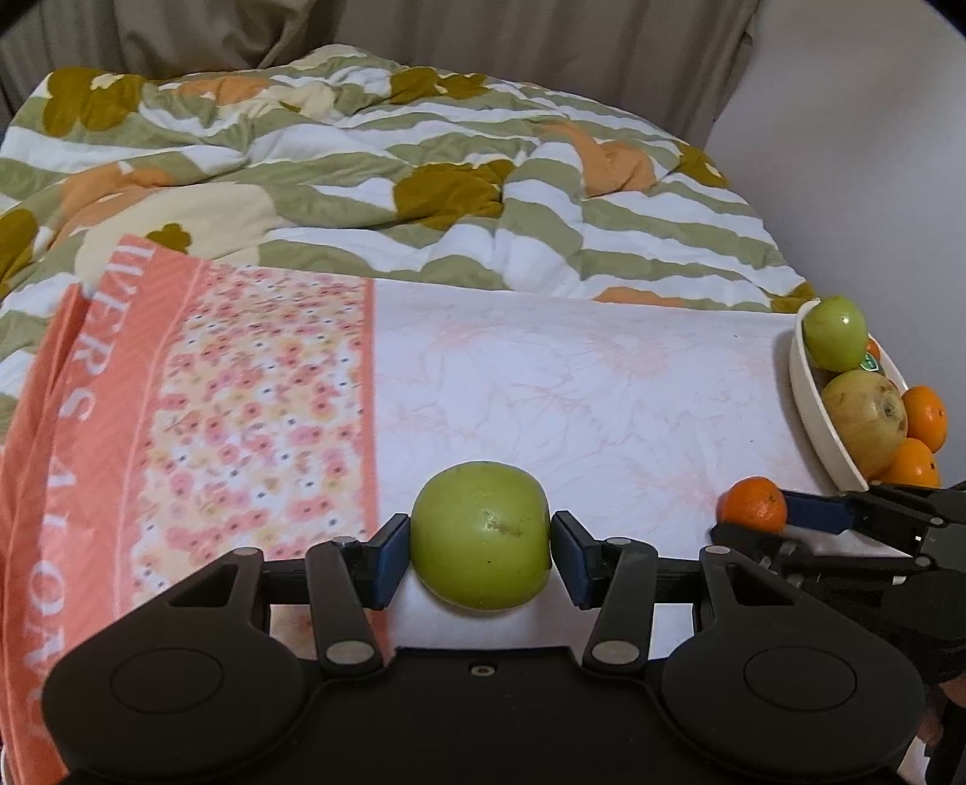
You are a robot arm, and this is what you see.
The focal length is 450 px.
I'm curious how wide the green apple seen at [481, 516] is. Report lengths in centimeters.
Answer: I'd put it at 4.3cm.
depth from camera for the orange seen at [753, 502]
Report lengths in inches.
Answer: Looks like 7.3in.
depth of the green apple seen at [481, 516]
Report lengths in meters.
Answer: It's about 0.129m away.
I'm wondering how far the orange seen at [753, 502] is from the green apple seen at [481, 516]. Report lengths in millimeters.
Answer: About 142mm, straight-line.
